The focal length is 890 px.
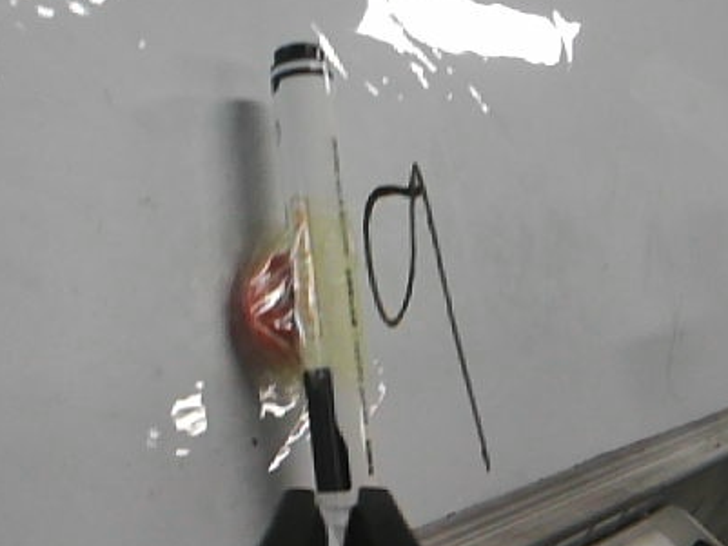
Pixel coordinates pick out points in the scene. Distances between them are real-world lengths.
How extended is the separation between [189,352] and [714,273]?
29.5cm

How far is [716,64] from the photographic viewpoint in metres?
0.46

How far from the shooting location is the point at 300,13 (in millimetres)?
250

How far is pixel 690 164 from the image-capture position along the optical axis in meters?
0.42

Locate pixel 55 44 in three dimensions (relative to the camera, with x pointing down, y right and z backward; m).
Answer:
(-0.050, -0.067, -0.196)

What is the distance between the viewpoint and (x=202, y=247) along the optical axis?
21.4 centimetres

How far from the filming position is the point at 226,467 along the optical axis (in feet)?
0.69

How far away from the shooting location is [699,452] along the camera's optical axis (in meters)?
0.37

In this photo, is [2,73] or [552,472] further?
[552,472]

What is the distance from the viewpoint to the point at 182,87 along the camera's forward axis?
0.22 meters

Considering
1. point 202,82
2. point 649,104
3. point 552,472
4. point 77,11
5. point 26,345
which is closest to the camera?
point 26,345

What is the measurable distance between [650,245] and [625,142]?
4.4 cm

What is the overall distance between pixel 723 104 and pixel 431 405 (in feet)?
0.91

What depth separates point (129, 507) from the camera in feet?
0.63

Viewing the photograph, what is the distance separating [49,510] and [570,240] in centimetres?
21.8

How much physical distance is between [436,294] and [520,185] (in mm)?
65

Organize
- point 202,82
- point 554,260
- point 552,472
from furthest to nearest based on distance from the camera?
point 554,260 → point 552,472 → point 202,82

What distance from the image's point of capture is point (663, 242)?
15.31 inches

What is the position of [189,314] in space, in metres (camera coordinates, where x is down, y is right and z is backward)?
(0.010, -0.041, -0.208)

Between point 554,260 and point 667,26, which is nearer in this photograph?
point 554,260

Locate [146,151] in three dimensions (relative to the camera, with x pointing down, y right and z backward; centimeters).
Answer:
(-2.8, -5.0, -20.7)

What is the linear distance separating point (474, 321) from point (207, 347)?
0.343 ft
